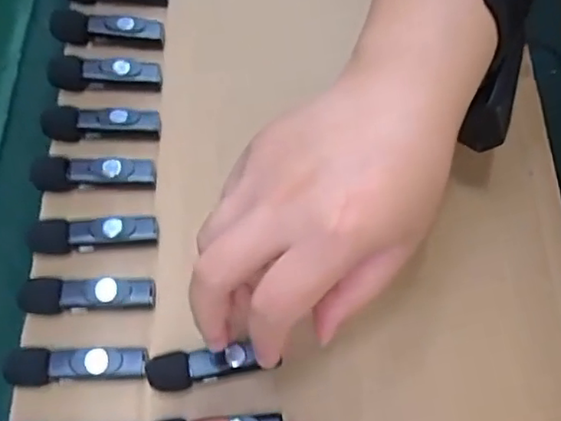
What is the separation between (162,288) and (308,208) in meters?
0.128

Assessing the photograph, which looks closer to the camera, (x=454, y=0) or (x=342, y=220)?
(x=342, y=220)

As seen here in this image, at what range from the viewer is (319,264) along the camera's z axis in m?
0.229

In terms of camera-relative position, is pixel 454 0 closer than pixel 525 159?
Yes

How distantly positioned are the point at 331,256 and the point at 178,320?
0.127m

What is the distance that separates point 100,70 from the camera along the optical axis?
1.246 ft

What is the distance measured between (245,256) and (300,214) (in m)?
0.028

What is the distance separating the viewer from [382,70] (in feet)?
0.865

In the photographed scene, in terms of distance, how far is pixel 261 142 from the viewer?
0.261 m

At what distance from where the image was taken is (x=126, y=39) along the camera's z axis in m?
0.397

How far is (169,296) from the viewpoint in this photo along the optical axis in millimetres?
328

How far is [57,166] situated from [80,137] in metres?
0.027

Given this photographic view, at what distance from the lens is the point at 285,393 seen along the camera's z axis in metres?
0.297

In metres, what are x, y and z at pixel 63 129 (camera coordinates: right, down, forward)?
(-0.121, -0.044, 0.361)

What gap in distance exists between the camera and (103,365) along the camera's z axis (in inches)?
11.44

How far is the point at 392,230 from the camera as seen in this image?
0.793ft

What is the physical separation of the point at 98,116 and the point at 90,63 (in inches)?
1.45

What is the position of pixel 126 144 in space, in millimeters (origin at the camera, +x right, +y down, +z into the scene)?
(-90, -37, 371)

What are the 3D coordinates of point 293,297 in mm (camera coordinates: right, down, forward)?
(5, 34, 231)

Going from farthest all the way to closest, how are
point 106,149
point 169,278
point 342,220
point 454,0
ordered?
1. point 106,149
2. point 169,278
3. point 454,0
4. point 342,220

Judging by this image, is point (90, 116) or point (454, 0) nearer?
point (454, 0)

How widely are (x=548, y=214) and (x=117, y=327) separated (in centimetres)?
26.1

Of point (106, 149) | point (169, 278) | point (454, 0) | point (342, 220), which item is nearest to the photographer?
point (342, 220)
